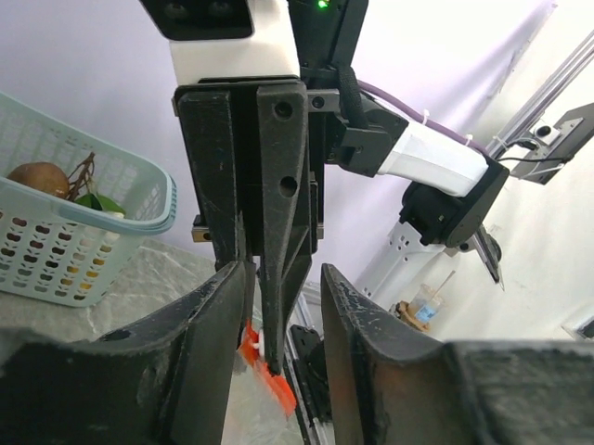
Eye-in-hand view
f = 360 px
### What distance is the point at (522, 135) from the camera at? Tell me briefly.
Around 32.4 inches.

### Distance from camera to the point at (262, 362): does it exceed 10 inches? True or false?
false

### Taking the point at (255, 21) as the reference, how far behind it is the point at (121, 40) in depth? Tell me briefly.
Roughly 15.4 inches farther from the camera.

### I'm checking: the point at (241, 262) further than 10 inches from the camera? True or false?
false

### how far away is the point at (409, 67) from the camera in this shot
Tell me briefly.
Around 29.5 inches.

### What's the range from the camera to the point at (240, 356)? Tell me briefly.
Around 6.0 inches.

